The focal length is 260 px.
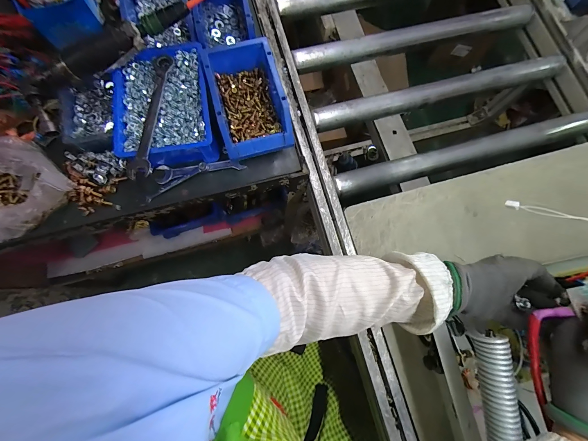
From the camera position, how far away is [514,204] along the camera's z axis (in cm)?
34.0

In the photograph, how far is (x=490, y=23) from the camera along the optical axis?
0.60m

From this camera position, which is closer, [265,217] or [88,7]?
[88,7]

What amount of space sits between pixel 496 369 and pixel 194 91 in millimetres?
560

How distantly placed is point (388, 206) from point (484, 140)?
26.3 centimetres

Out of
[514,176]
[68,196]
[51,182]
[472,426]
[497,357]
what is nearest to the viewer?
[497,357]

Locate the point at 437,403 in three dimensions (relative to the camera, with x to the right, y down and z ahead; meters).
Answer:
(0.218, 0.276, 0.400)

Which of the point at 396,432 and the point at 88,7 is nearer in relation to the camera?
the point at 396,432

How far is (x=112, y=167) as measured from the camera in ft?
1.45

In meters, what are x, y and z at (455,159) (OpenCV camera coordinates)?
(0.316, -0.120, 0.519)

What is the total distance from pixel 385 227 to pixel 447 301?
18.6cm

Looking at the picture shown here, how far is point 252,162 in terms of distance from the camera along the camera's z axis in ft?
1.53

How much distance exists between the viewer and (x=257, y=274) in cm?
27.9

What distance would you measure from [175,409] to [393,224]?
406mm

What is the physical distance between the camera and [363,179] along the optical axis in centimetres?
49.6

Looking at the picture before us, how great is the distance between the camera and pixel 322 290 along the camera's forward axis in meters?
0.29

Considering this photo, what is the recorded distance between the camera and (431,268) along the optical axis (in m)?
0.31

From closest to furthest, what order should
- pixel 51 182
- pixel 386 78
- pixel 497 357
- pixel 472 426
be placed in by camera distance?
pixel 497 357, pixel 472 426, pixel 51 182, pixel 386 78

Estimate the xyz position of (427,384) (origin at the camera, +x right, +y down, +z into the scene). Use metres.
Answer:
(0.205, 0.253, 0.408)

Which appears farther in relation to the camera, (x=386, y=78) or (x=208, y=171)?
(x=386, y=78)

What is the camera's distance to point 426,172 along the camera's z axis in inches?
20.20

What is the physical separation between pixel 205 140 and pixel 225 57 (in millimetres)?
163

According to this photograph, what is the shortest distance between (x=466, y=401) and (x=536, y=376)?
0.08 m
